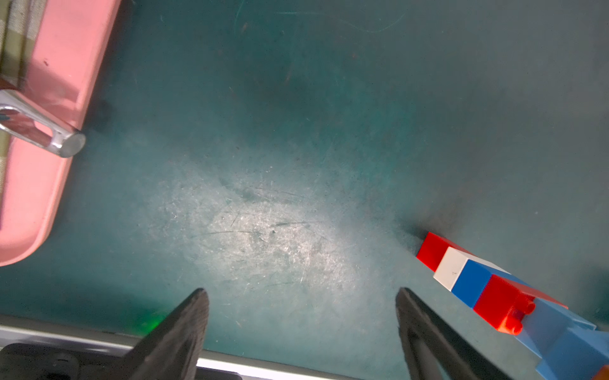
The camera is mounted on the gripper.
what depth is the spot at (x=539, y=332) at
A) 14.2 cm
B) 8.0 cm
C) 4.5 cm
A)
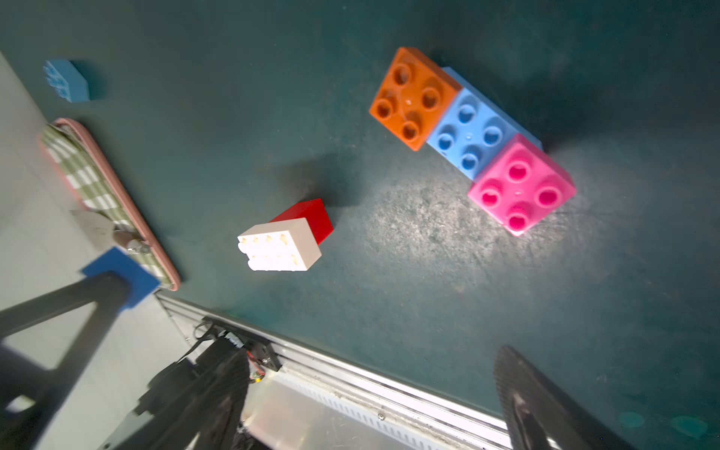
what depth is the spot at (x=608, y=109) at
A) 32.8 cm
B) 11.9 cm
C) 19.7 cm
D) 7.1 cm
B)
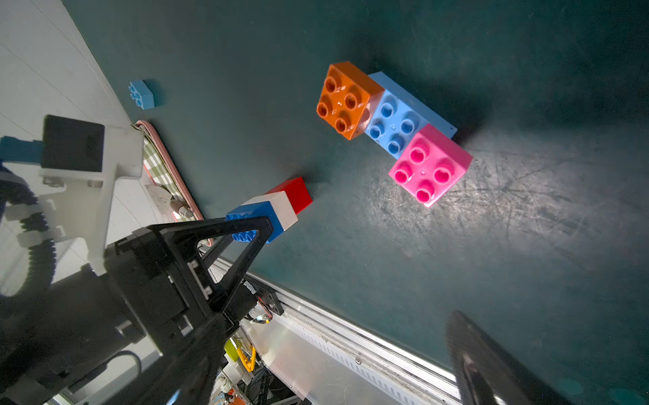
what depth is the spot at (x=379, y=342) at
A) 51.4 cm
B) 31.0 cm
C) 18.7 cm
B)
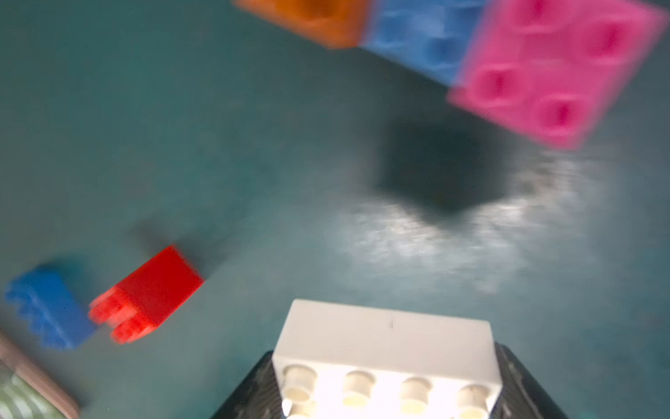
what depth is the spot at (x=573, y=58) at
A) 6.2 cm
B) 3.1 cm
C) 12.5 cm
A)
